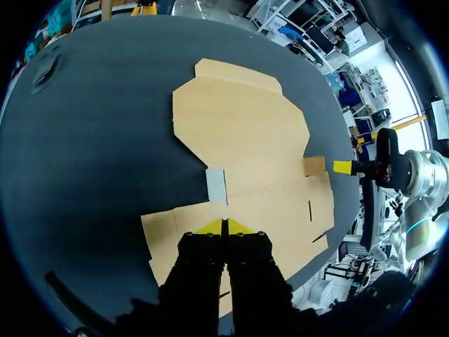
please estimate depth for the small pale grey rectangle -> roughly 17.3 cm
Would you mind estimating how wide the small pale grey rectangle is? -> roughly 2.1 cm
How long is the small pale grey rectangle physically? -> roughly 3.7 cm
